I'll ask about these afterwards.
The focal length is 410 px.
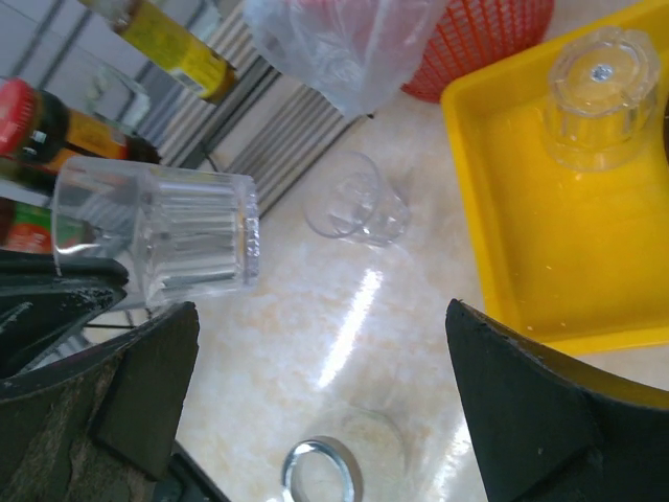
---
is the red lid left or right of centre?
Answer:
left
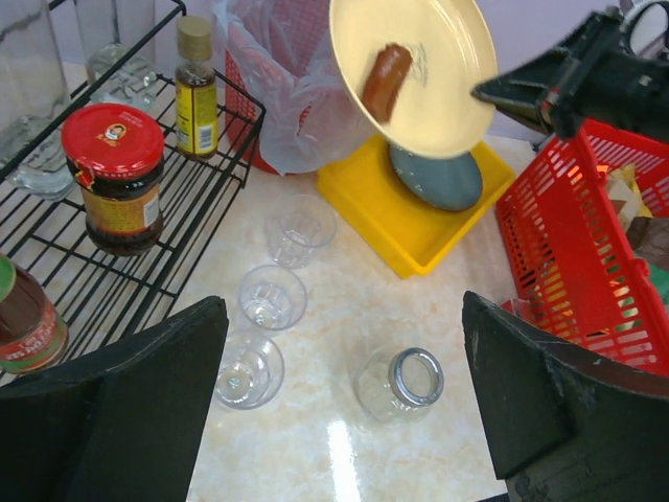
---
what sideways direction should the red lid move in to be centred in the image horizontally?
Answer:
right
